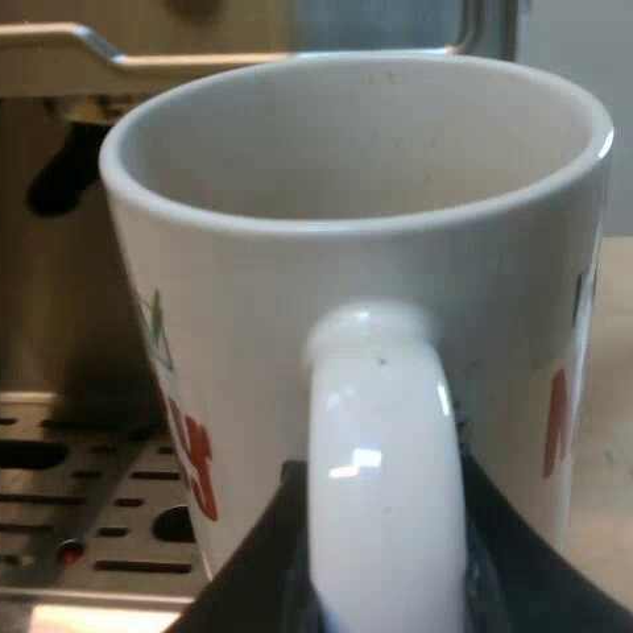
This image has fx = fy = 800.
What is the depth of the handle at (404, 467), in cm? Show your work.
Physical size ≈ 1.7 cm
Edge pixels: (308, 468), (459, 467)
Apparent size = √((459 − 308)² + (468 − 467)²) = 151 px
Depth = focal length × physical size ÷ apparent size = 800 × 1.7 ÷ 151 = 9.0 cm
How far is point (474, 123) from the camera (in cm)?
16.9
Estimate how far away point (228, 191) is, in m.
0.171
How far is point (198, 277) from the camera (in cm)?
11.8
